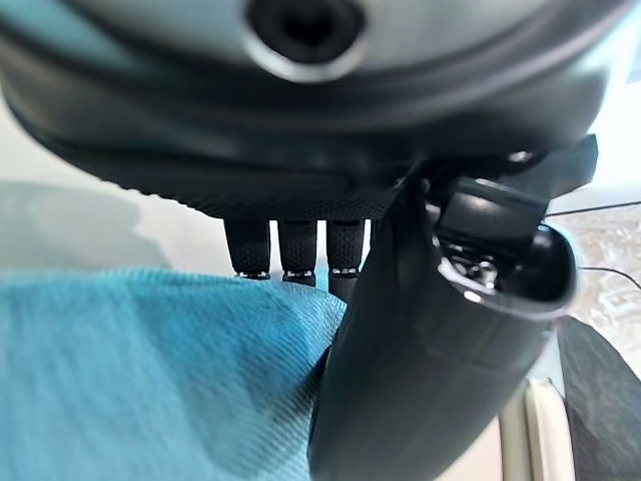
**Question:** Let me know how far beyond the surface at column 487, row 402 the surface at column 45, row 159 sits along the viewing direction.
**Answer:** 4 inches.

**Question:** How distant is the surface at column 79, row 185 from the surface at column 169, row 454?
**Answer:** 7 inches.

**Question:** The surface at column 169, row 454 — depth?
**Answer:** 3 inches.

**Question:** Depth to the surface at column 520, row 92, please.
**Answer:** 2 inches.

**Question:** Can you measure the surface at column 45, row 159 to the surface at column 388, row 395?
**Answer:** 8 inches.

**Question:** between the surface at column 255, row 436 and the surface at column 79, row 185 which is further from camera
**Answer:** The surface at column 79, row 185.

